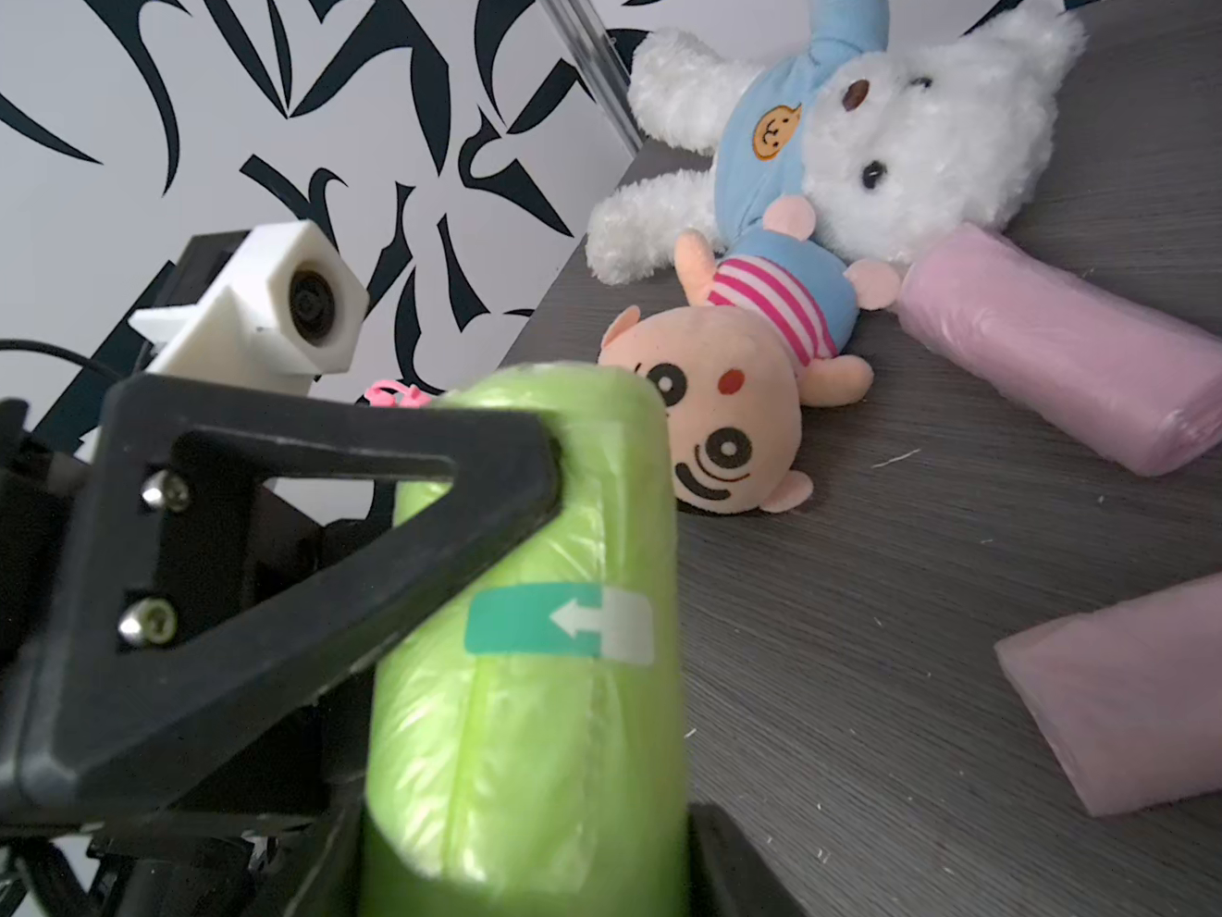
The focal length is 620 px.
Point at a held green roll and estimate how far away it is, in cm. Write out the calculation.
Position in the image: (526, 688)
Edges: (374, 696), (683, 696)
Apparent span = 683 - 374 = 309 px
Actual span ≈ 4.7 cm
Depth = focal length · actual span / apparent span = 620 · 4.7 / 309 = 9.4 cm
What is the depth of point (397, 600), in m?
0.094
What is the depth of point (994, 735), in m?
0.242
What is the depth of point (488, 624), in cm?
9.3
